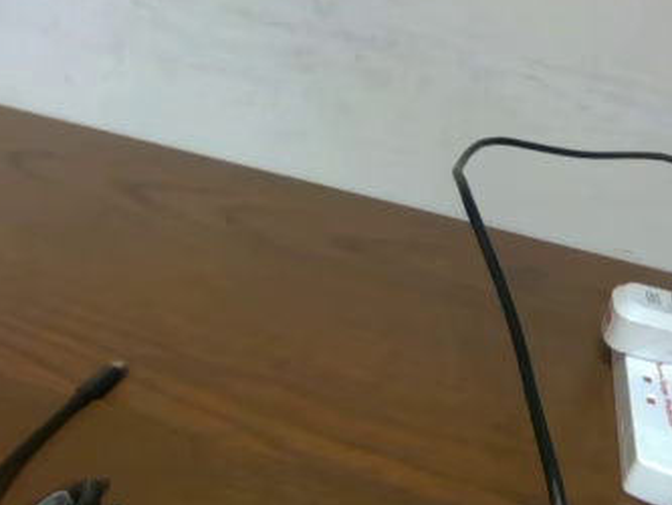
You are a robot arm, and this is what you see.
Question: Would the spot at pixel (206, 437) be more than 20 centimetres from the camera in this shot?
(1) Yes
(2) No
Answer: 1

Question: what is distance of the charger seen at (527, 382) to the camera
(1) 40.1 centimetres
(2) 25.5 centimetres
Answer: 1

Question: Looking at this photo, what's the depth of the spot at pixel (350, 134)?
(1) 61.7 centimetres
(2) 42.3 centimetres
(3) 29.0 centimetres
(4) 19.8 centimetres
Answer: 1

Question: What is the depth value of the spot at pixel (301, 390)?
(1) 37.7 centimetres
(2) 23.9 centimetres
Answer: 1

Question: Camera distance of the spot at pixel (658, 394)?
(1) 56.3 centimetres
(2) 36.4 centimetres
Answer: 2

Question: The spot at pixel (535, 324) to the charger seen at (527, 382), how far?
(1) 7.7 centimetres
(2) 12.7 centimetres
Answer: 1

